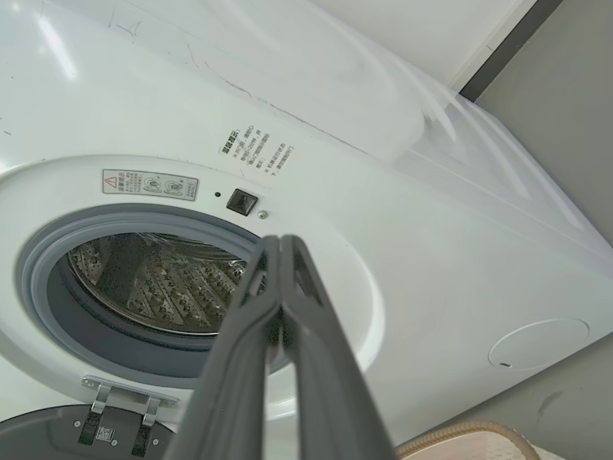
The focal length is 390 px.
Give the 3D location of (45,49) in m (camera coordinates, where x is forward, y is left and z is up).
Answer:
(0.233, 0.167, 0.116)

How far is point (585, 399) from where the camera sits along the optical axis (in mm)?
495

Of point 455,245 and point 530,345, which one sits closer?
point 455,245

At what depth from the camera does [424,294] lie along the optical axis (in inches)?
16.06

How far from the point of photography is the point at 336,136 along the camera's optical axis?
29.1cm

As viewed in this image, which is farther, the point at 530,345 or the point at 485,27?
the point at 485,27

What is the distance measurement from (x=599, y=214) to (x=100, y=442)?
763 mm

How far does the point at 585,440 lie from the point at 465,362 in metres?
0.160

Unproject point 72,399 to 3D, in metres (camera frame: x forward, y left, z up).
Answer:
(0.549, 0.345, -0.252)

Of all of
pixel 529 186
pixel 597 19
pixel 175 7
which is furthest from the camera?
pixel 597 19

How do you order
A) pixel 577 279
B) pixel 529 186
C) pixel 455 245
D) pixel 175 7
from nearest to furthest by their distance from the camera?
1. pixel 175 7
2. pixel 455 245
3. pixel 577 279
4. pixel 529 186

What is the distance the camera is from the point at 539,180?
589mm

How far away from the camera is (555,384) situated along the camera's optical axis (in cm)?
53.1

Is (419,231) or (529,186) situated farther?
(529,186)

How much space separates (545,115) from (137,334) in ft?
2.573

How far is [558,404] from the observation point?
1.704ft

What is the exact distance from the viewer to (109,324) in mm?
557

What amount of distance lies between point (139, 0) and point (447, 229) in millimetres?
308

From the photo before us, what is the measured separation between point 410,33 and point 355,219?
2.051 feet

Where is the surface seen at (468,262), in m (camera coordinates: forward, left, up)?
(0.379, -0.152, -0.030)

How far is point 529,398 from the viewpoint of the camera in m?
0.550

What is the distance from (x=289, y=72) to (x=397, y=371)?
38.1 cm

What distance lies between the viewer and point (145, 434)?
55.0 cm
